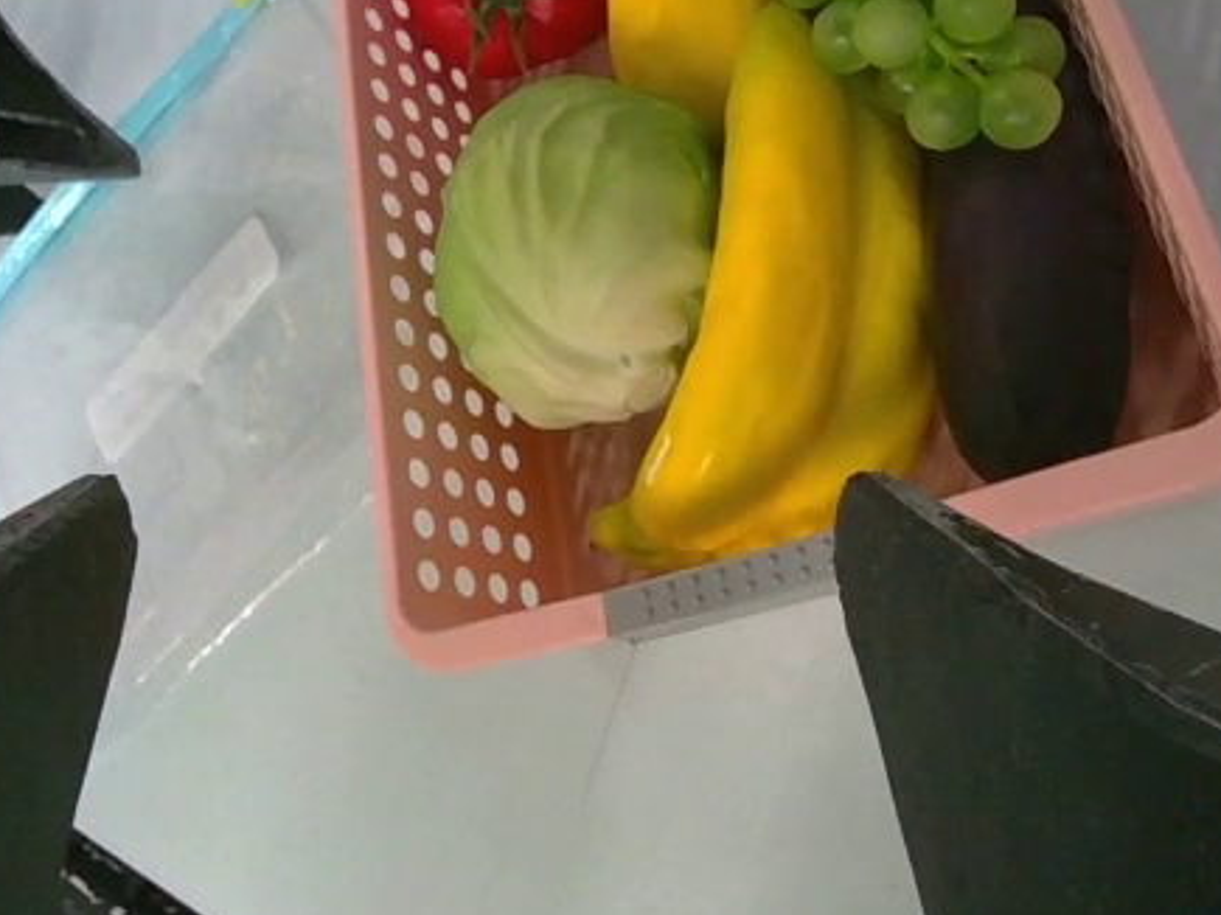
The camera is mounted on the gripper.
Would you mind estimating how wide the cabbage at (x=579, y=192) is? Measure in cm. 7.7 cm
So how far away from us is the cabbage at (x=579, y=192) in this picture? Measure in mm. 315 mm
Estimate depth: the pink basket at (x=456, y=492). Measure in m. 0.353 m
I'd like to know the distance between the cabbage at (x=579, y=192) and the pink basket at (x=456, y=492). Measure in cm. 9.7 cm
